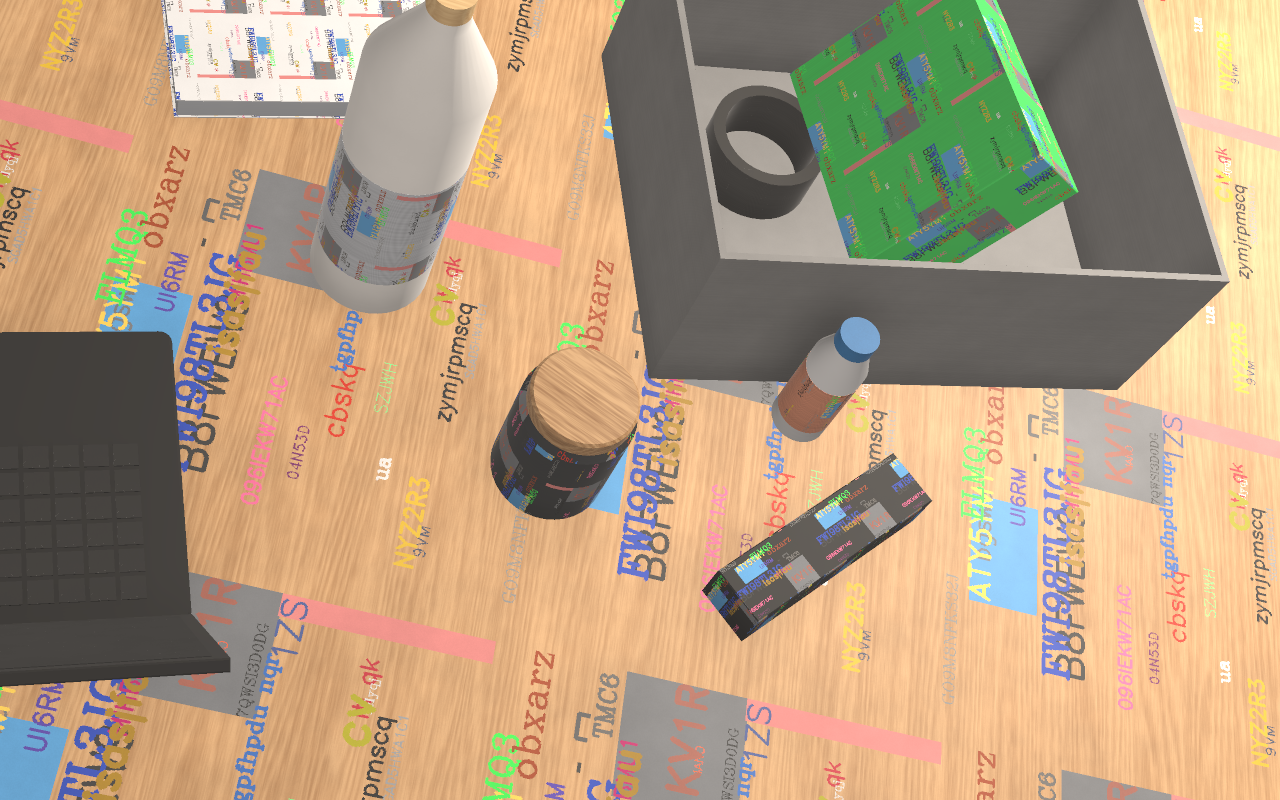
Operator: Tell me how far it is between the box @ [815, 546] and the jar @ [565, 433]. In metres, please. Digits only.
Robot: 0.22
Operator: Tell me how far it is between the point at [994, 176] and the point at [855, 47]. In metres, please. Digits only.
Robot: 0.20
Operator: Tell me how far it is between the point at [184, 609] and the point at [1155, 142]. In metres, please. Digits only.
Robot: 0.82
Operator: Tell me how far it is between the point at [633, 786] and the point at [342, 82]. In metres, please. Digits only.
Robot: 0.57
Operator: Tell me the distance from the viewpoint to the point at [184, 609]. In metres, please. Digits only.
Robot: 1.24
